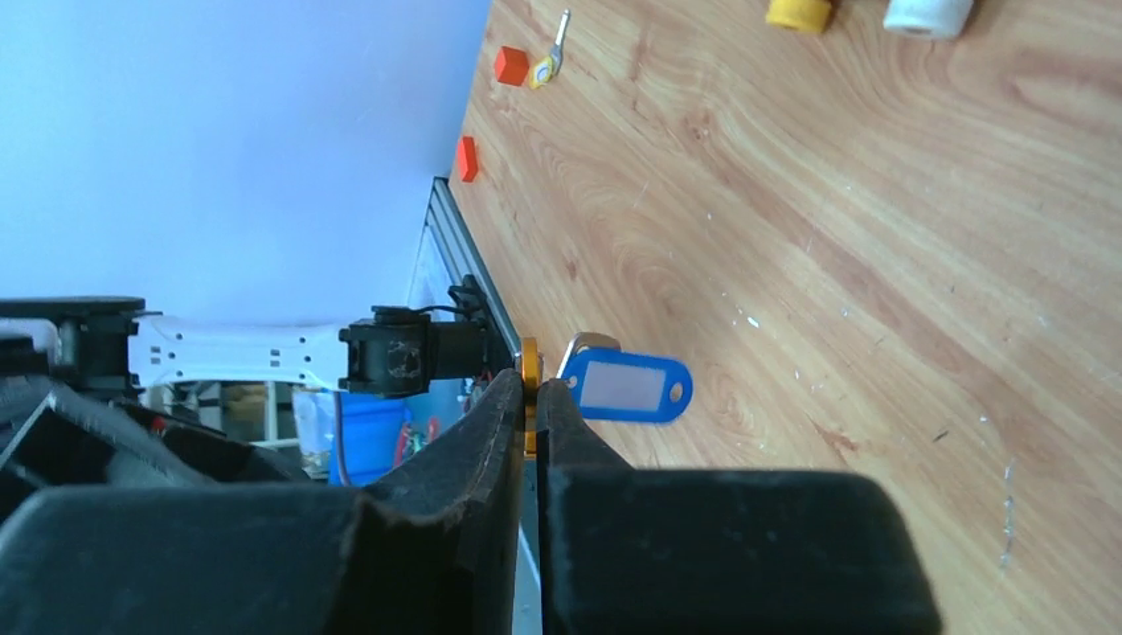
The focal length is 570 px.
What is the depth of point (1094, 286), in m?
0.182
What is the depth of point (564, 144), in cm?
49.0
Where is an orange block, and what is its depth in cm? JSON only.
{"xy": [465, 148], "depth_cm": 68.1}
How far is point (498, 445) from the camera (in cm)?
9.5
